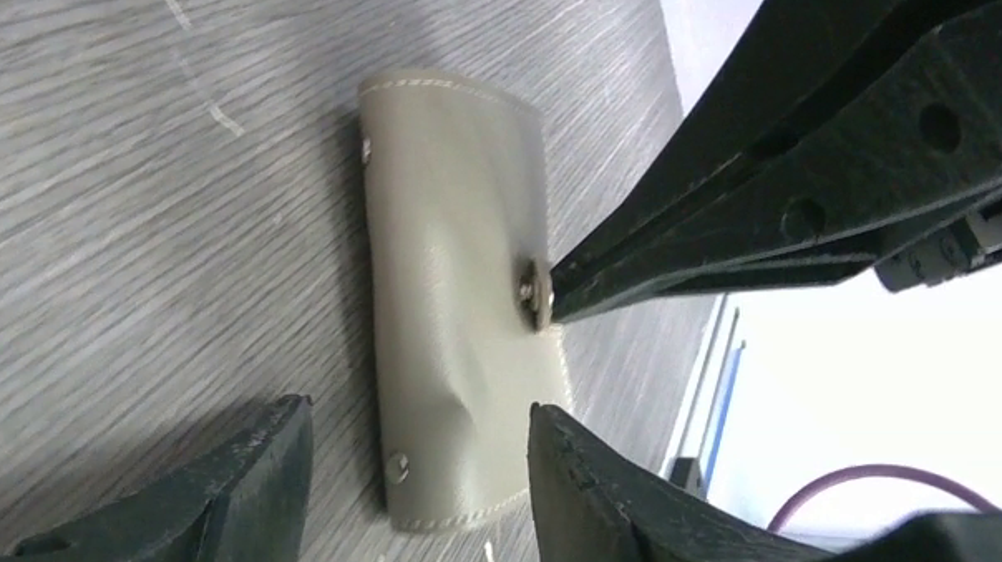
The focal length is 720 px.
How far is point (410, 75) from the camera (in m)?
0.17
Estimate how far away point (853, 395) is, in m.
0.56
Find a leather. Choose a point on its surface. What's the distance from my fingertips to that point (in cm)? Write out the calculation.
Where the fingertips would meet: pixel (415, 419), depth ≈ 14.9 cm
Leather: pixel (470, 365), depth ≈ 16.8 cm
Forward = object depth − fingertip depth = 16.8 − 14.9 = 1.9 cm
Right of the fingertips ≈ 1.2 cm
Down from the fingertips ≈ -1.0 cm
Total distance = √(forward² + right² + down²) = √(1.9² + 1.2² + (-1.0)²) = 2.5 cm
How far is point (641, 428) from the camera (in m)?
0.35
